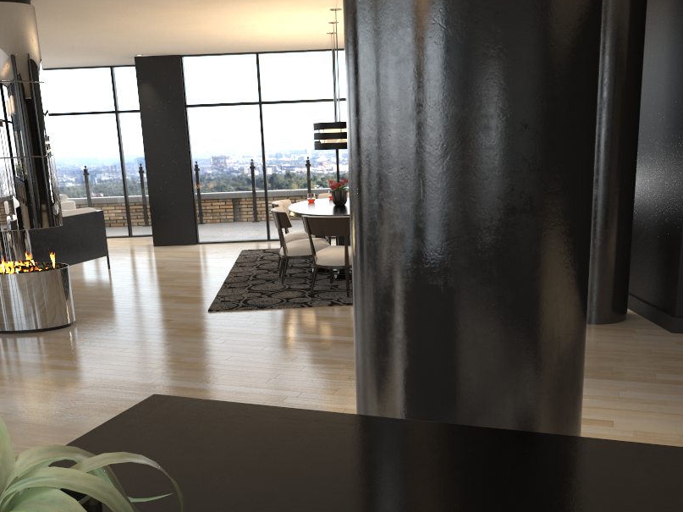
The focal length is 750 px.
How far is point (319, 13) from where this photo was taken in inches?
305

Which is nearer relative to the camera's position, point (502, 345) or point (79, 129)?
point (502, 345)

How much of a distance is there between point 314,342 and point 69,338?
211 cm

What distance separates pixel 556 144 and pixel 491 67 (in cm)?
33

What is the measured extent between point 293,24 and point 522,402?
683 centimetres

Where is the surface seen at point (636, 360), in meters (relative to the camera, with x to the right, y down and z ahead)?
(2.00, 0.71, 5.06)

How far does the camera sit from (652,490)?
3.48 ft

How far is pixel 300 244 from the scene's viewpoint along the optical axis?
8042 millimetres

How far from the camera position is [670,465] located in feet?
3.73

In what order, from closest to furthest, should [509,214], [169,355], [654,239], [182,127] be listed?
[509,214], [169,355], [654,239], [182,127]

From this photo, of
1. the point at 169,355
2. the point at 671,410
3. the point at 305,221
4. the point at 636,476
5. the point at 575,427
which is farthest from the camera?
the point at 305,221

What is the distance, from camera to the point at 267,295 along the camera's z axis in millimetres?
7526

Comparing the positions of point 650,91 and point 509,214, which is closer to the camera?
point 509,214

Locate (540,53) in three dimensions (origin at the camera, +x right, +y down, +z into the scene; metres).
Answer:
(0.58, -0.58, 2.25)

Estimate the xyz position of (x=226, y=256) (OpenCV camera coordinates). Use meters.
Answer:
(-1.57, 0.02, 10.19)

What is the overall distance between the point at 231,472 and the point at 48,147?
5.83 meters

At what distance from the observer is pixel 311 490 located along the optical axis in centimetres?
109

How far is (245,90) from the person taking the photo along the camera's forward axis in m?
11.2

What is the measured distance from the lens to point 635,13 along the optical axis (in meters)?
5.68

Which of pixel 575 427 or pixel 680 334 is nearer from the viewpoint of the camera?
pixel 575 427

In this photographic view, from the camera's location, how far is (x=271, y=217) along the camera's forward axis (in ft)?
37.8

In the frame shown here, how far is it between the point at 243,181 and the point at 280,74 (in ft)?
5.40

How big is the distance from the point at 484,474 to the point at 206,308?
6189mm
